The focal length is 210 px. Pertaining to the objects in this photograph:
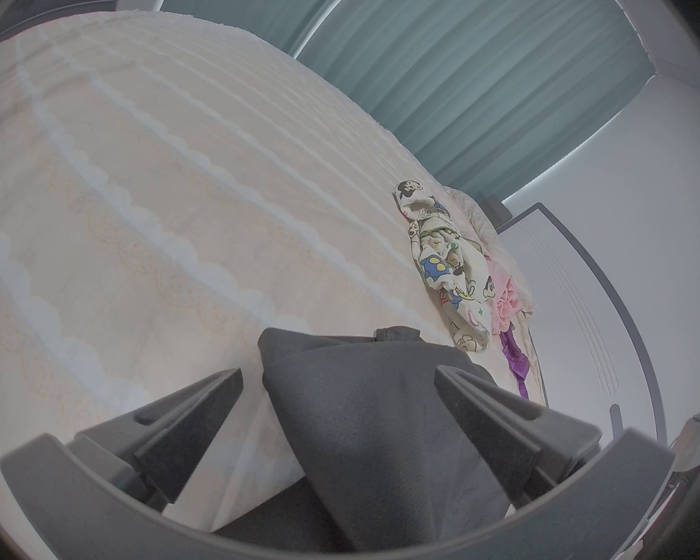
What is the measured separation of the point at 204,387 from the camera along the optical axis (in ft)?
0.21

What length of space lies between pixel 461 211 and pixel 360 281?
0.91 metres

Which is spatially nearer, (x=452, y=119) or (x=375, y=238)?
(x=375, y=238)

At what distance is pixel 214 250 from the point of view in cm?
11.2

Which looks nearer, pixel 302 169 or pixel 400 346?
pixel 400 346

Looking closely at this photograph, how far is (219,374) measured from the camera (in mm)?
78

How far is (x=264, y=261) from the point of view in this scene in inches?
5.25

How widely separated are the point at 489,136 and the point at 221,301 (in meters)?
1.70

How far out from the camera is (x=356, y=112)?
666mm

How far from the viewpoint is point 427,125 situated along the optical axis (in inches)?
44.23

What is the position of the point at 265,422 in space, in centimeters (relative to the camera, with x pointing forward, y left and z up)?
(9.0, 4.2, -7.3)

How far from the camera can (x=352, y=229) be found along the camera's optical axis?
22.4 cm

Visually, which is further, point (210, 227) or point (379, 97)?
point (379, 97)

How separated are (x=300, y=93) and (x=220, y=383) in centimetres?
57.9

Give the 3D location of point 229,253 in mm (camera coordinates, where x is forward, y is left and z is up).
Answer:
(119, 75, 16)

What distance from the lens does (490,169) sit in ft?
4.12

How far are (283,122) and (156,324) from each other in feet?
1.00

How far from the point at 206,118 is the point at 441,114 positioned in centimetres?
146.2

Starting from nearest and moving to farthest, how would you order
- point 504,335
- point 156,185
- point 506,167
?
point 156,185
point 504,335
point 506,167

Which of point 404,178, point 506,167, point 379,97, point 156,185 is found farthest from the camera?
point 506,167

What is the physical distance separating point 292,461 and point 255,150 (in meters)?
0.26

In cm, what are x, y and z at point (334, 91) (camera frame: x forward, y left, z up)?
(68.6, 5.3, 78.9)

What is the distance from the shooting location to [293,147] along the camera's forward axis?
231mm
